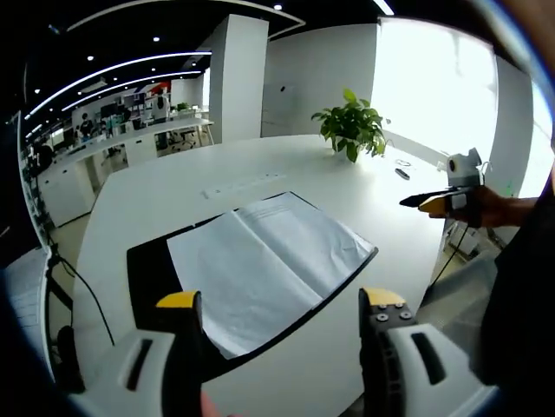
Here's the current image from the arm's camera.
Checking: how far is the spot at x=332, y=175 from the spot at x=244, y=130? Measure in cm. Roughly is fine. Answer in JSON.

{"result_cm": 255}

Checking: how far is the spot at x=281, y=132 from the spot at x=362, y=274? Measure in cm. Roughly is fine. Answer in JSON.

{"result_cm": 350}

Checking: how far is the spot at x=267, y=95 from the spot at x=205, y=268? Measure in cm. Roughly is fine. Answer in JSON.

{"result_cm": 374}

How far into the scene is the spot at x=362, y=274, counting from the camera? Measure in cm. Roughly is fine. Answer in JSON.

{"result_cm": 32}

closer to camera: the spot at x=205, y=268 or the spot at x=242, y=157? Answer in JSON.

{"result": "spot at x=205, y=268"}

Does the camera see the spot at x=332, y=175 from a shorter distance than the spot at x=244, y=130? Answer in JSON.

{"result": true}

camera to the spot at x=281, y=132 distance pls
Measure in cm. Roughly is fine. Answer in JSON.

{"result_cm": 341}

